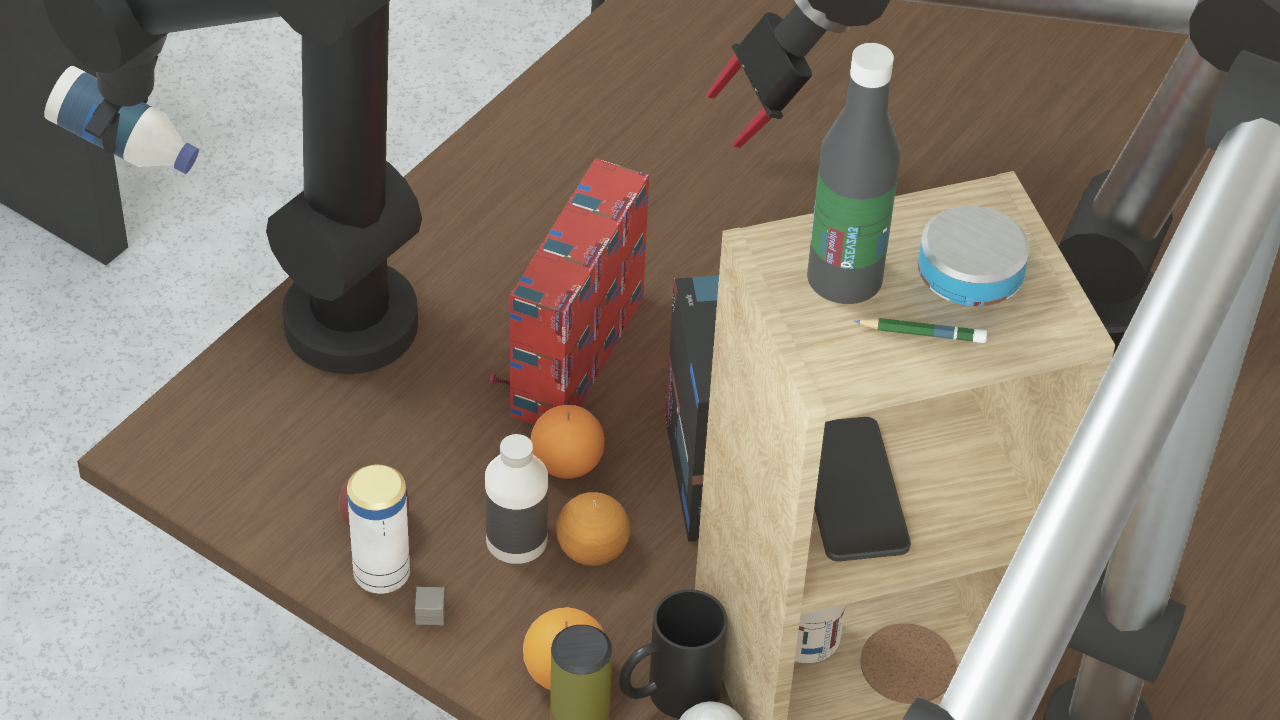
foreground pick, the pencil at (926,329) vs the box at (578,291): the pencil
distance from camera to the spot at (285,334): 2.74 m
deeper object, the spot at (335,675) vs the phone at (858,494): the spot at (335,675)
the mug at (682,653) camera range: 2.38 m
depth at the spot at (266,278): 3.91 m
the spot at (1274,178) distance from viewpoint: 1.89 m
